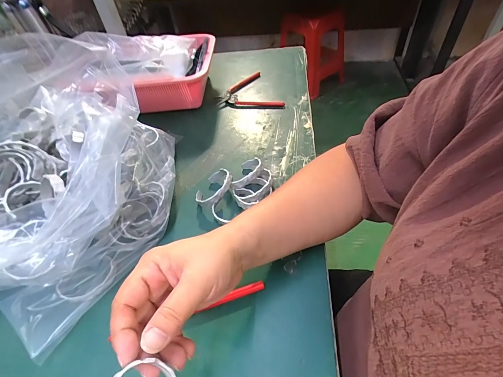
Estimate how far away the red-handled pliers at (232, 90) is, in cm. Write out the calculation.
Edge pixels: (218, 103), (285, 106)
Actual size across the line of sight ≈ 14.5 cm
Size in pixels = sqrt((285 - 218)^2 + (106 - 103)^2) = 67 px
Focal length ≈ 280 px
Depth = focal length * actual size / size in pixels = 280 * 14.5 / 67 = 60.6 cm
